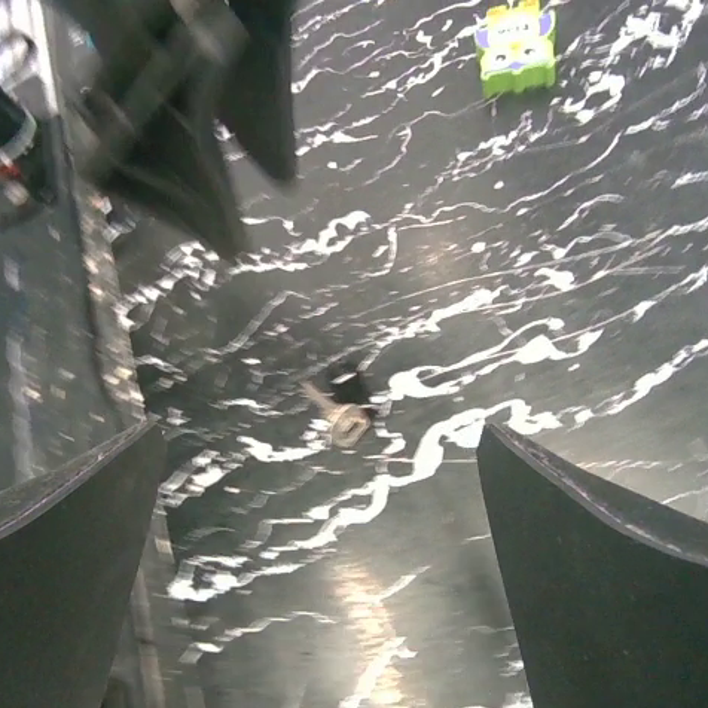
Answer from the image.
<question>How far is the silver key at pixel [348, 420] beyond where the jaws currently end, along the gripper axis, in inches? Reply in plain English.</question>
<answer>The silver key at pixel [348, 420] lies ahead of the gripper tips, along the gripper axis, by 4.9 inches.</answer>
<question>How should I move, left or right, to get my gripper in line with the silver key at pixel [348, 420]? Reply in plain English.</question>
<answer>To reach the silver key at pixel [348, 420], the hand has to go right.</answer>
